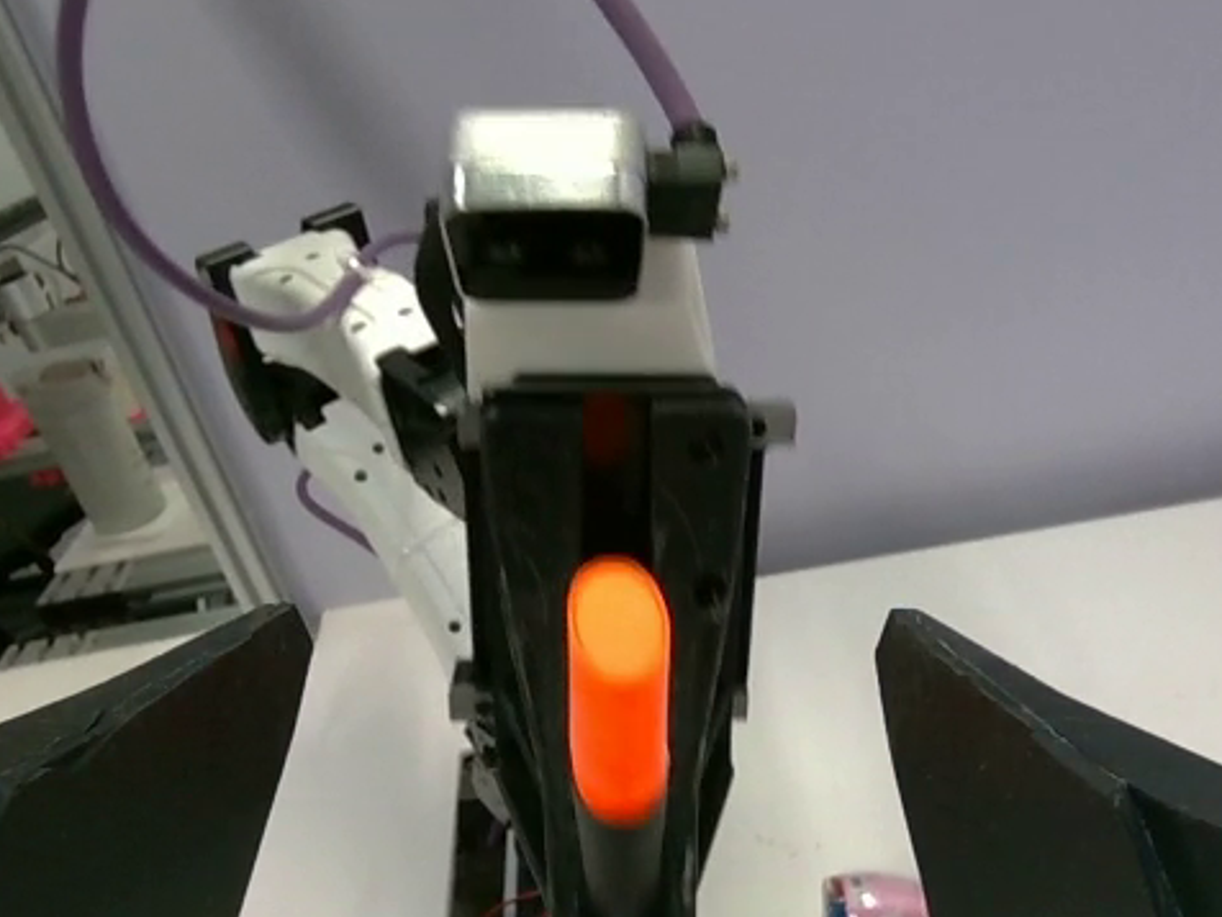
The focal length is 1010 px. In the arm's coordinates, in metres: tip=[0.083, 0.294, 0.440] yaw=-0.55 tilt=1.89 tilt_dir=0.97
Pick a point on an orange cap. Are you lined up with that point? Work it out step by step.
Orange cap: at (617, 607)
Going straight down, the gripper lands at: (606, 715)
Error right in the picture ≈ 0.003 m
Error up in the picture ≈ 0.016 m
Picture right, in the arm's axes = (cos(yaw), sin(yaw)) = (cos(-0.55), sin(-0.55)) = (0.853, -0.523)
Picture up, in the arm's axes = (-sin(yaw), cos(yaw)) = (0.523, 0.853)
Move = error right × picture right + error up × picture up = 0.003 × (0.853, -0.523) + 0.016 × (0.523, 0.853) = (0.011, 0.012) m
Goal = tip + move = (0.083, 0.294) + (0.011, 0.012) = (0.094, 0.306) m
Length of the move = √(0.011² + 0.012²) = 0.016 m
Lined up (within 0.02 m)? 0.016 < 0.02, so yes
